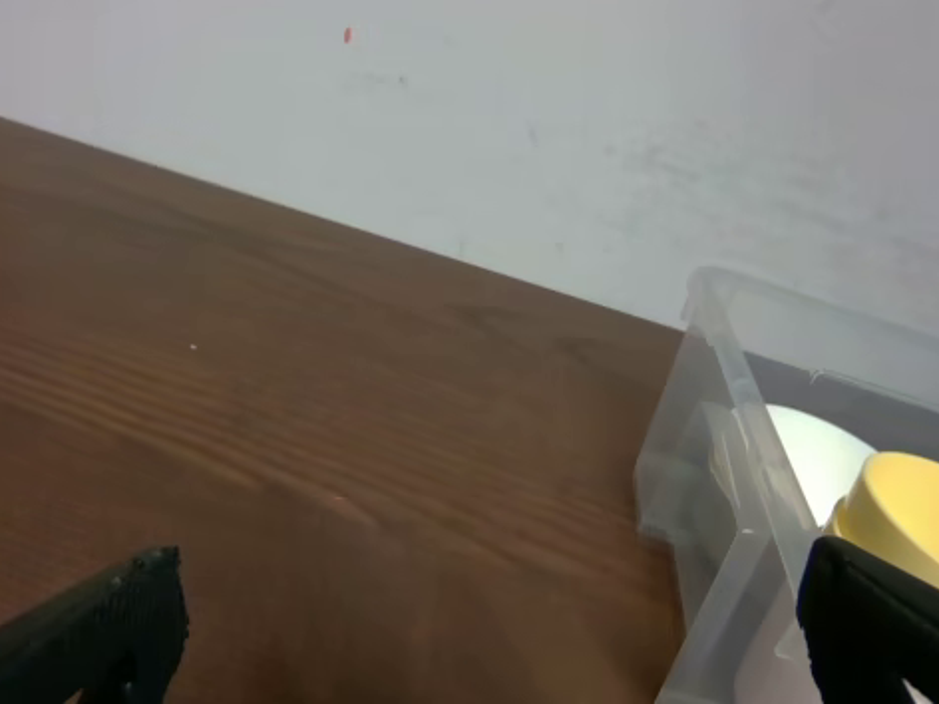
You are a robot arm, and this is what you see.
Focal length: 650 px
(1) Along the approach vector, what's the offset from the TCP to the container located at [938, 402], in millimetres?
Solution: 268 mm
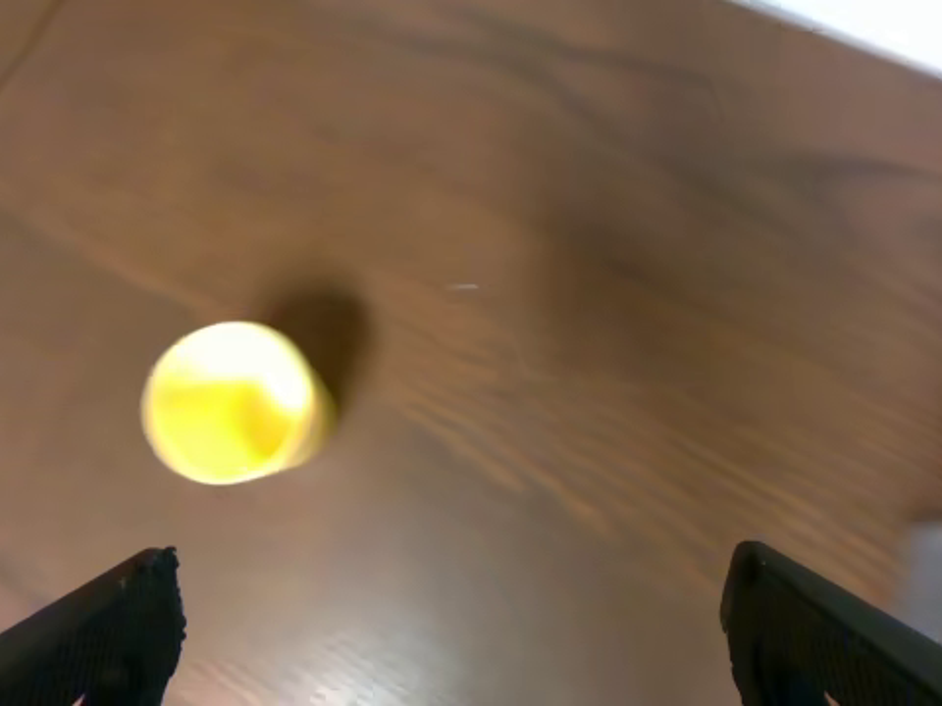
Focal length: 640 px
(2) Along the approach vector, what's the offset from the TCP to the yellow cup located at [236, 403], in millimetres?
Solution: 251 mm
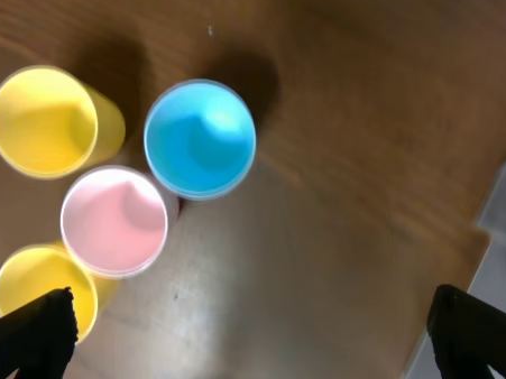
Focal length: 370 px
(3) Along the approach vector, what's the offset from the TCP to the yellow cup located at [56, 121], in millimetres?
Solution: 235 mm
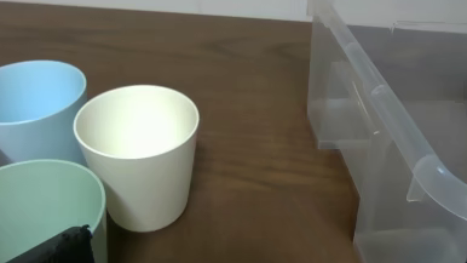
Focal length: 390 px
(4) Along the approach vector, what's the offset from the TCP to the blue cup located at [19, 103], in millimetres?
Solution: 194 mm
